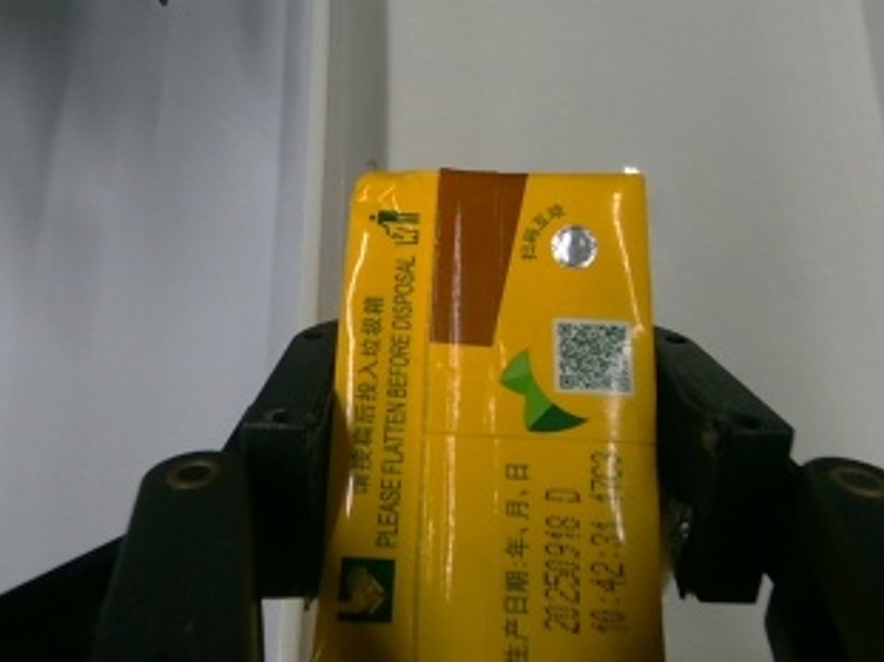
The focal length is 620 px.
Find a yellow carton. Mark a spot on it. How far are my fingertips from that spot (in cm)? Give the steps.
Where the fingertips would meet: pixel (473, 368), depth ≈ 11.2 cm
Yellow carton: pixel (496, 529), depth ≈ 6.8 cm
Ahead = object depth - fingertip depth = 6.8 - 11.2 = -4.4 cm
Right of the fingertips ≈ -0.1 cm
Down from the fingertips ≈ 1.5 cm
Total distance = sqrt(ahead^2 + right^2 + down^2) = sqrt((-4.4)^2 + (-0.1)^2 + 1.5^2) = 4.6 cm
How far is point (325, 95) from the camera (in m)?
0.165
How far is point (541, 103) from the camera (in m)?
0.206
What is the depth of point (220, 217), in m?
0.197
